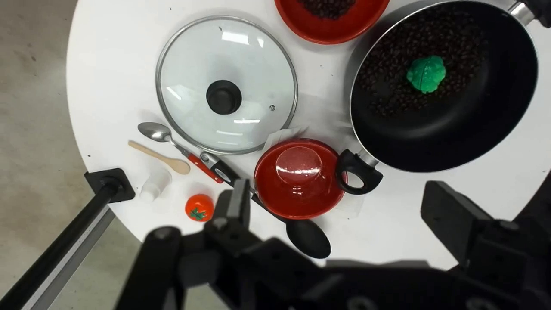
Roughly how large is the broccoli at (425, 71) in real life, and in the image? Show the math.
Actual size ≈ 5.4 cm
Endpoints: (422, 57), (430, 92)
Size in pixels = √((430 − 422)² + (92 − 57)²) = 36 px
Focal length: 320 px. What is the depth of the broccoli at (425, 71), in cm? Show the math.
Depth = focal length × actual size / size in pixels = 320 × 5.4 / 36 = 48.0 cm
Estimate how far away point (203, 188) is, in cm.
66.2
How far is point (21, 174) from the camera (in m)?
1.58
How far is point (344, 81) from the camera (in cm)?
53.6
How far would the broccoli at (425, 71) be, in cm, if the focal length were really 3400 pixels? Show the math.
Depth = focal length × actual size / size in pixels = 3400 × 5.4 / 36 = 510.0 cm
